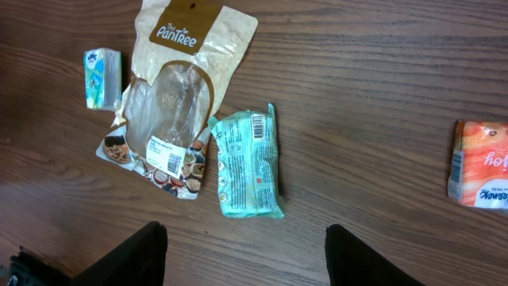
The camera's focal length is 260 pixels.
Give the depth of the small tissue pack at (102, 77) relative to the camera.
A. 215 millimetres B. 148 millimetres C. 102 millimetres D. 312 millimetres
D.
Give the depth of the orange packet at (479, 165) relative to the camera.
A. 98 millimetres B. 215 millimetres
B.
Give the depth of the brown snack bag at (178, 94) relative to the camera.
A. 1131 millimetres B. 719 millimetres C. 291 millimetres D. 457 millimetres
C.
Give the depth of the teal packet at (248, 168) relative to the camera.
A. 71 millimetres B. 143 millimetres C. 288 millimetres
C.
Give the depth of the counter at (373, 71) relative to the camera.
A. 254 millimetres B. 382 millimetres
A.
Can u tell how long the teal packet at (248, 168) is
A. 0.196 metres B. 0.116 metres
B.
